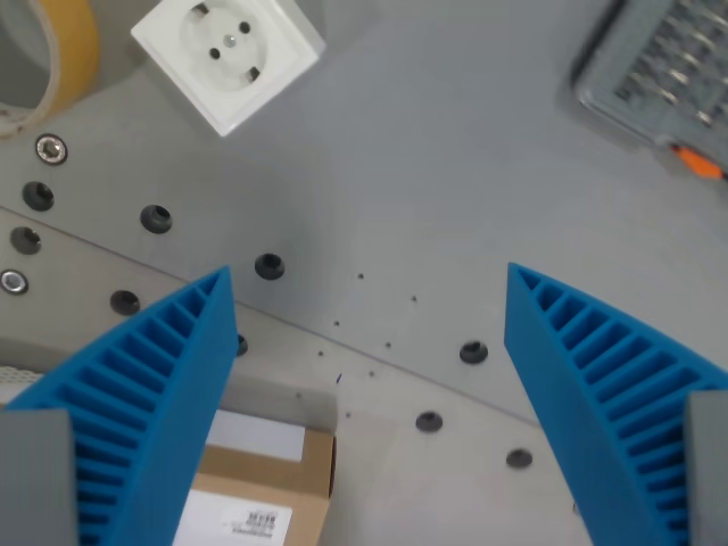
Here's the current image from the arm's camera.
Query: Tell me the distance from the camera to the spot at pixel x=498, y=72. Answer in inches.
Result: 14.3 in
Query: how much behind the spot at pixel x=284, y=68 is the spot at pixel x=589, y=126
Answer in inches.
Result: 2.4 in
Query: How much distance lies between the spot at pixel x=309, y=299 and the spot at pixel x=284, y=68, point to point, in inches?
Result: 6.0 in
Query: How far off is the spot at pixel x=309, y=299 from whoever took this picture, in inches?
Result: 16.7 in
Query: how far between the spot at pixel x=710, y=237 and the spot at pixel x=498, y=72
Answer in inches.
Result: 6.3 in
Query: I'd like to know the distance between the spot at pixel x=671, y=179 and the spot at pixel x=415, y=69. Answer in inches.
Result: 6.2 in
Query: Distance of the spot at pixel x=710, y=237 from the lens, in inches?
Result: 15.9 in
